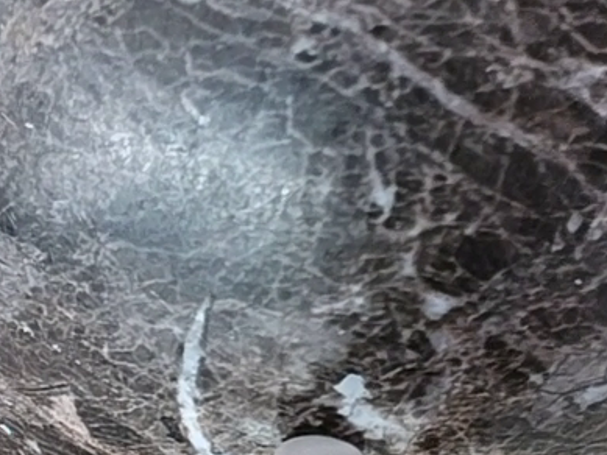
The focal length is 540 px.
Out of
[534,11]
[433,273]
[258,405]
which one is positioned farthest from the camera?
[258,405]

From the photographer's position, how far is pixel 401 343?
0.090 metres

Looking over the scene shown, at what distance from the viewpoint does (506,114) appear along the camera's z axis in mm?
69

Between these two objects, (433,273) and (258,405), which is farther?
(258,405)

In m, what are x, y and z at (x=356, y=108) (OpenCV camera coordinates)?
(0.007, -0.017, 0.074)

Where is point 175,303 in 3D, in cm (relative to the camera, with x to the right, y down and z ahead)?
(-2.4, 1.4, 9.8)

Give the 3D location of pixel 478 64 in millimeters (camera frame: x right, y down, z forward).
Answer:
(23, -22, 67)

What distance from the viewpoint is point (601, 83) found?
0.209 feet

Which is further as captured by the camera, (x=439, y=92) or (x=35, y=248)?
(x=35, y=248)

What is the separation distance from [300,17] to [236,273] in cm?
4.4

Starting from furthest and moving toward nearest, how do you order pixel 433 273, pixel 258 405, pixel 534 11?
pixel 258 405
pixel 433 273
pixel 534 11

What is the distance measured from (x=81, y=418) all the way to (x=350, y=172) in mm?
98

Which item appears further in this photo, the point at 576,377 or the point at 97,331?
the point at 97,331

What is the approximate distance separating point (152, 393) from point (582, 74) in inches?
4.10

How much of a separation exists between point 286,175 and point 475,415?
0.057 metres

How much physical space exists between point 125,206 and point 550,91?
0.234 ft

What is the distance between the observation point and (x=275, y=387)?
102 millimetres

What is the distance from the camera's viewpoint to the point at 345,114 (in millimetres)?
75

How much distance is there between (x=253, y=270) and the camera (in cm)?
9.1

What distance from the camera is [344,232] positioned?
8.4 centimetres

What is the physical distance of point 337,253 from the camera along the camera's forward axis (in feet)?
0.280

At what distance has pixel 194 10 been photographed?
0.073 meters

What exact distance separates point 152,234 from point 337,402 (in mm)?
47
